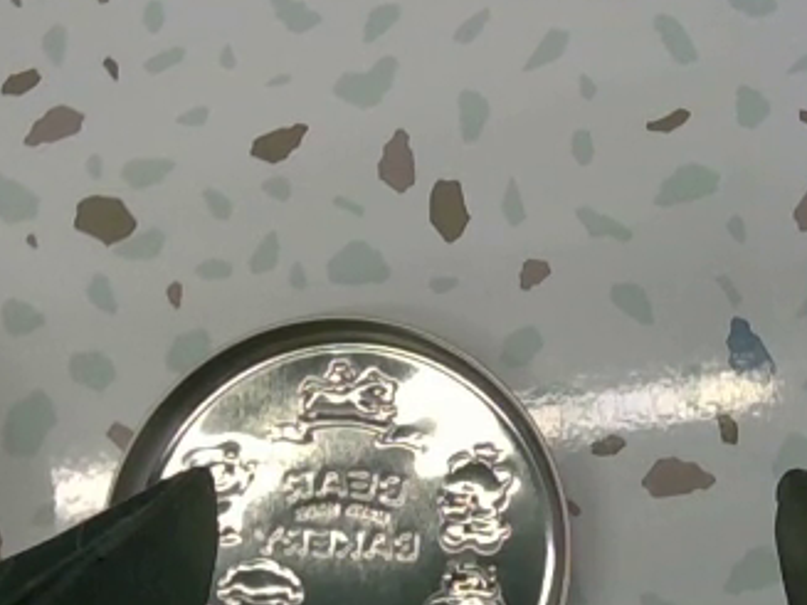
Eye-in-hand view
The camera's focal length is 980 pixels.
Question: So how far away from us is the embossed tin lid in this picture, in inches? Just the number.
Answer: 11.3

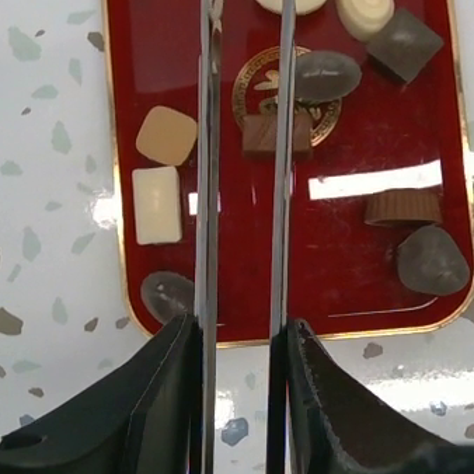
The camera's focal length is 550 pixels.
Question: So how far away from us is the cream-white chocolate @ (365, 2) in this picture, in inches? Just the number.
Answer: 10.3

